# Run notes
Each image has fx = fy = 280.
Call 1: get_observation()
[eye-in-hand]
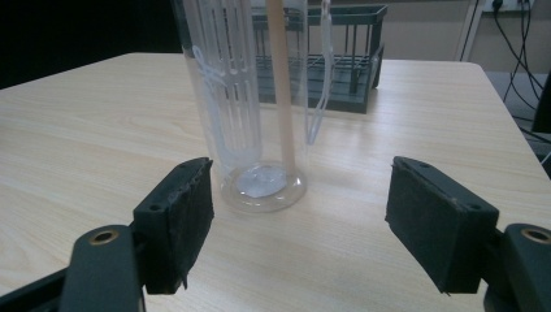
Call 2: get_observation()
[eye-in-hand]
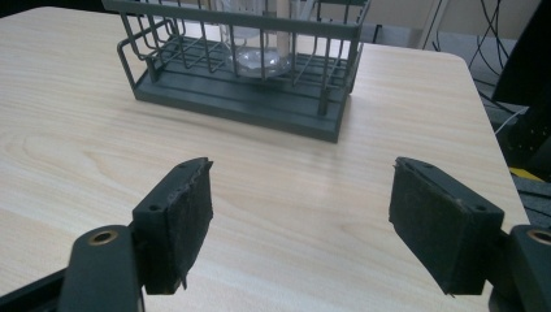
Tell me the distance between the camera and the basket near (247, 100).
0.285 m.
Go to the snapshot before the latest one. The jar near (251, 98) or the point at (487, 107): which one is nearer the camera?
The jar near (251, 98).
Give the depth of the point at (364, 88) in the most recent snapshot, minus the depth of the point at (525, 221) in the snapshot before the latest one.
0.161 m.
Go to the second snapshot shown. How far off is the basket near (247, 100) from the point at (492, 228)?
0.243 m.
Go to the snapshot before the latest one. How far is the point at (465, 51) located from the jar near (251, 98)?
1.623 m.
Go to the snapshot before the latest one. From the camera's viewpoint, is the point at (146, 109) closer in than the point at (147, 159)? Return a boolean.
False
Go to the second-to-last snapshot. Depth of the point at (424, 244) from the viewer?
0.079 m.
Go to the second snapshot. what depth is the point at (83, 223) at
0.203 m.
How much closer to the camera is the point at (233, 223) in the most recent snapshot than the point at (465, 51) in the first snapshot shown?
1.190 m.
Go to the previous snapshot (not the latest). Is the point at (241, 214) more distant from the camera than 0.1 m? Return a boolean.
True
